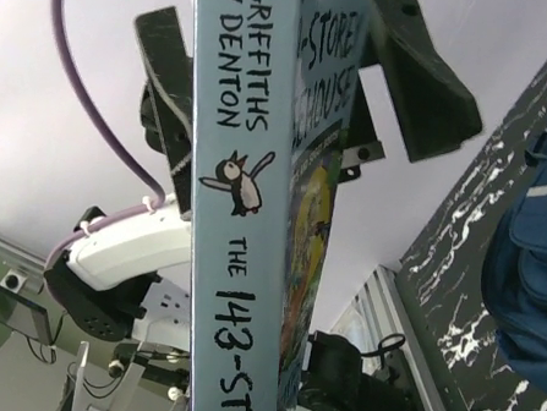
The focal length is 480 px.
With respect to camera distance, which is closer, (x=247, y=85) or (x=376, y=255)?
(x=247, y=85)

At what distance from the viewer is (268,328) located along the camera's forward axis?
3.09 inches

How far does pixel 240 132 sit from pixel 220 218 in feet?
0.04

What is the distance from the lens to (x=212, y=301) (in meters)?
0.08

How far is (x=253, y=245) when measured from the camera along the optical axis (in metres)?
0.08

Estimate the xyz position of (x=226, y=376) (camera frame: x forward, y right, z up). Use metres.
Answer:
(0.078, -0.008, -0.028)

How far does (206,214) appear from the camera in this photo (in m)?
0.07

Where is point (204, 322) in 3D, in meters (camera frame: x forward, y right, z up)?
(0.076, -0.011, -0.019)

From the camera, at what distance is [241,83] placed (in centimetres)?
7.2

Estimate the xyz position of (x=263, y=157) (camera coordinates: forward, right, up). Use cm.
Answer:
(7.4, -0.2, 0.7)

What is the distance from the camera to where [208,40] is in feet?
0.23

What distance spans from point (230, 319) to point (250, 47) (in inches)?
1.68

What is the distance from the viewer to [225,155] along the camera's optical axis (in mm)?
73

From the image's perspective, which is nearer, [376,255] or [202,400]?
[202,400]

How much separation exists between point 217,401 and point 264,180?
37 mm

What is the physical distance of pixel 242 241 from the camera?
7.5cm

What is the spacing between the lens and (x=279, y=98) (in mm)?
74

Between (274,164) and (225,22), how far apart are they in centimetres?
2.2

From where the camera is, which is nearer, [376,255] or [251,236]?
[251,236]

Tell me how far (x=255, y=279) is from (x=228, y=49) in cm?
3.6
